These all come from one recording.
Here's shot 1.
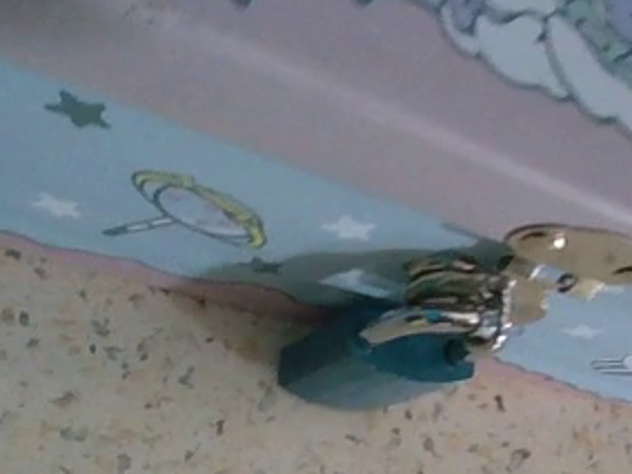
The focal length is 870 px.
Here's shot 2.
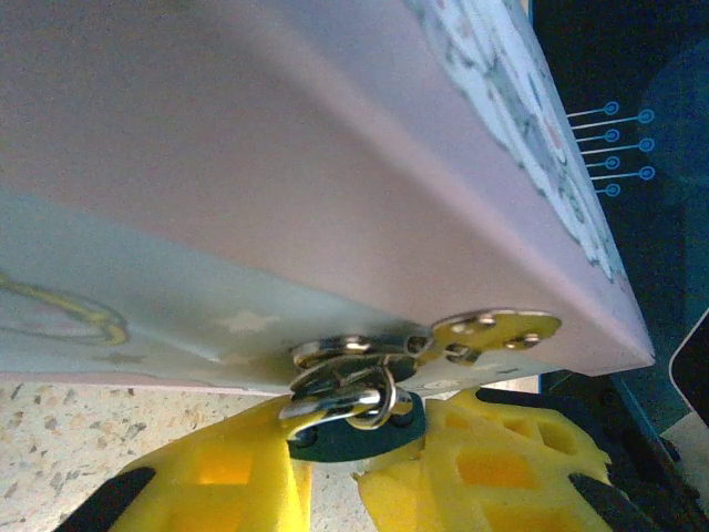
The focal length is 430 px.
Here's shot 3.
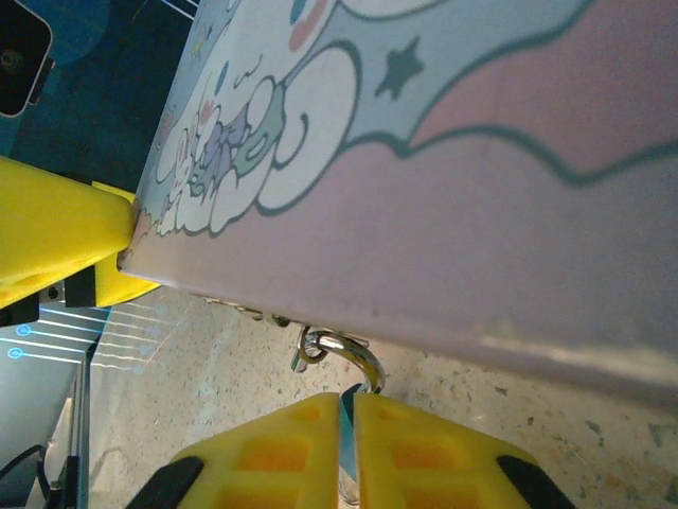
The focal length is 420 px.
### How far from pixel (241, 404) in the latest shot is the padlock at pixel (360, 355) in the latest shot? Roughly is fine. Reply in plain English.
About 110 millimeters, straight-line.

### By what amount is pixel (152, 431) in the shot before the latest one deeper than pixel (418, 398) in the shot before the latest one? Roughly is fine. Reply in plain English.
Approximately 42 millimeters.

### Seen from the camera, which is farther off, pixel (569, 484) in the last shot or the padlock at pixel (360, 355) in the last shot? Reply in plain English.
That would be the padlock at pixel (360, 355) in the last shot.

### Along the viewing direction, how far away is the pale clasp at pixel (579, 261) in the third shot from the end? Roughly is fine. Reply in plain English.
The pale clasp at pixel (579, 261) in the third shot from the end sits about 108 millimeters away.

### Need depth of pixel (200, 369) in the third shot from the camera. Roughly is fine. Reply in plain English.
Its depth is about 250 millimeters.

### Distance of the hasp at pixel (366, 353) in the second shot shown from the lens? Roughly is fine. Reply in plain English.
71 millimeters.

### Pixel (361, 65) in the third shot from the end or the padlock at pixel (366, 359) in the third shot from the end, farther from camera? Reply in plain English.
The farther one is the padlock at pixel (366, 359) in the third shot from the end.

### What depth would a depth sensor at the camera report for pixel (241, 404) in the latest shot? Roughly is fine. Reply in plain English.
197 millimeters, roughly.

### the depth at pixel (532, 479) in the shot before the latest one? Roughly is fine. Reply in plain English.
It's roughly 65 millimeters from the lens.

